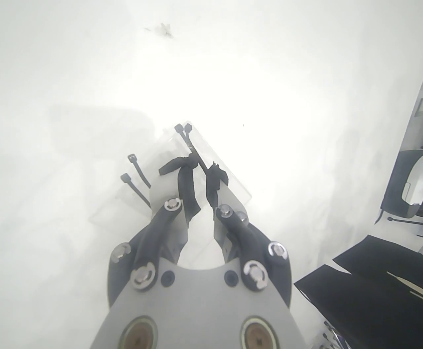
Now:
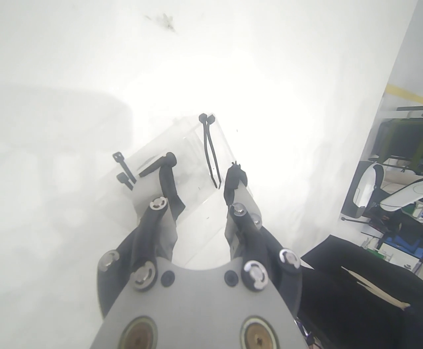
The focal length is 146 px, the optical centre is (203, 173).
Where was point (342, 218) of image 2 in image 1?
[389, 218]
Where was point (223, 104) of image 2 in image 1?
[227, 100]
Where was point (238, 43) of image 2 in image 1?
[237, 38]
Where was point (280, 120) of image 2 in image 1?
[292, 110]
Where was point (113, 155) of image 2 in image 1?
[128, 156]
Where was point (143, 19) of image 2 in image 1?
[144, 31]
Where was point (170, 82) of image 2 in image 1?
[172, 85]
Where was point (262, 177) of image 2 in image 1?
[276, 171]
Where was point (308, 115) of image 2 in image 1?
[325, 102]
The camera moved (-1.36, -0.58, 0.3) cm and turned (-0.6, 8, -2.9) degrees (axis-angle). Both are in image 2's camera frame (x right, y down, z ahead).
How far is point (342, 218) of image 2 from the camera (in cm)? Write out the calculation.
Same point in image 1: (389, 218)
Lens distortion: small
With the camera's turn undone = (389, 218) rotated by (0.6, -8, 2.9) degrees = (341, 218)
Disparity in x = 341 − 342 = -1 px, too small to triangulate
Depth ≈ 255.9 cm
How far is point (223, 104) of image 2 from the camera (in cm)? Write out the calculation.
Same point in image 1: (227, 100)
Lens distortion: small
With the camera's turn undone = (227, 100) rotated by (0.6, -8, 2.9) degrees = (210, 100)
Disparity in x = 210 − 223 = -13 px
Pixels from centre = 210 − 203 = 7 px
Depth = (focal length × move right − pixels from centre × move ahead) / disparity = (146 × (-1.36) − 7 × 0.3) / (-13) = (-198.56 − 2.1) / (-13) = -200.66 / (-13) = 15.4 cm
